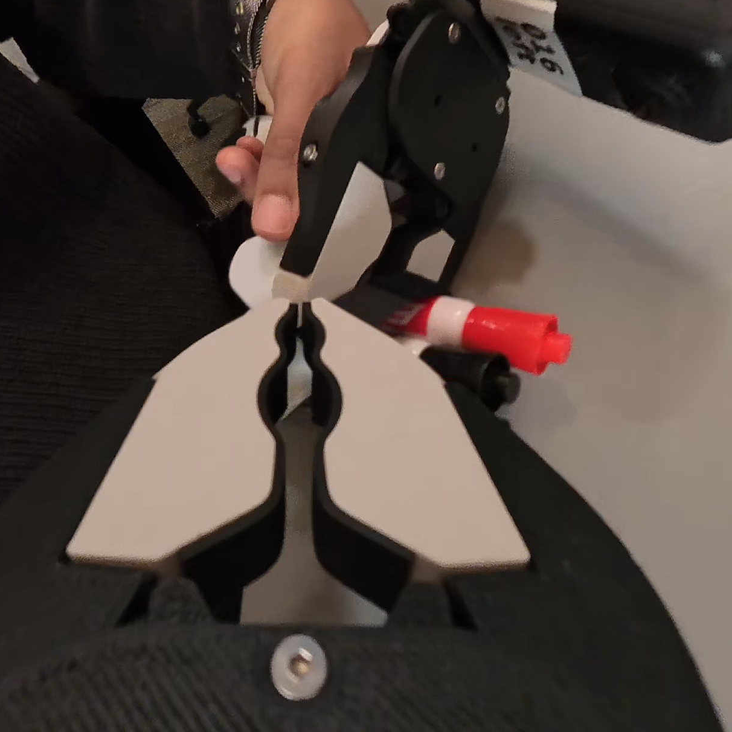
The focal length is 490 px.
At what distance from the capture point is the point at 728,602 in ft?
0.52

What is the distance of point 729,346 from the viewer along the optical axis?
17.4 centimetres

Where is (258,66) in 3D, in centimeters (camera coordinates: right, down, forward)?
(-5.3, -14.2, 21.2)

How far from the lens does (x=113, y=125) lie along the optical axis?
13.21 inches

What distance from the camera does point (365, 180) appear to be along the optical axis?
155 mm

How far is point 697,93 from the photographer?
0.13m

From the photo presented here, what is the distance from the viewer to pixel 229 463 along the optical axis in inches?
3.05

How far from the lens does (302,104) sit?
16.7 cm

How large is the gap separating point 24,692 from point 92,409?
214mm

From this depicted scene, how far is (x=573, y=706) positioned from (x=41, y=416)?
244 mm

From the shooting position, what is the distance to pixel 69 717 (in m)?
0.05

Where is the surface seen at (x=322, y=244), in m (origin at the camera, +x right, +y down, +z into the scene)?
(-0.016, -0.039, 0.151)

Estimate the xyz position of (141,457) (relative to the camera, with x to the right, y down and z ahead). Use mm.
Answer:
(-37, 14, 76)

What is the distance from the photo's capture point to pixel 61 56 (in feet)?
0.91
